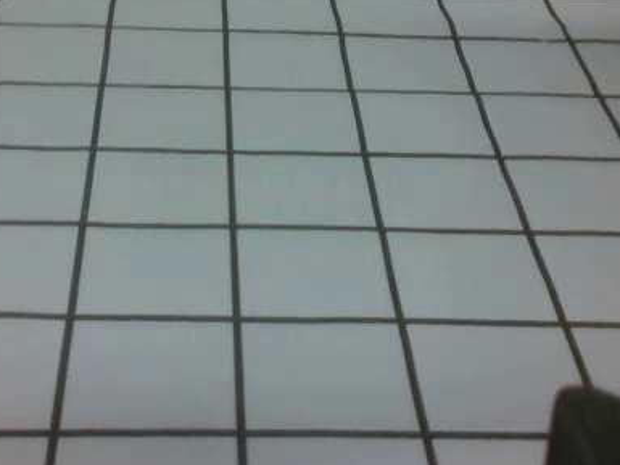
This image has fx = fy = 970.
whether pixel (245, 106) is farther from the viewer than pixel (438, 444)
yes
whether pixel (36, 100) is farther from the viewer than pixel (182, 380)
yes
whether pixel (264, 47) is farther from the viewer than pixel (414, 324)
yes
How far back from the lens is pixel (532, 71)? Tell me briefly.
Pixel (532, 71) is at a depth of 0.391 meters.
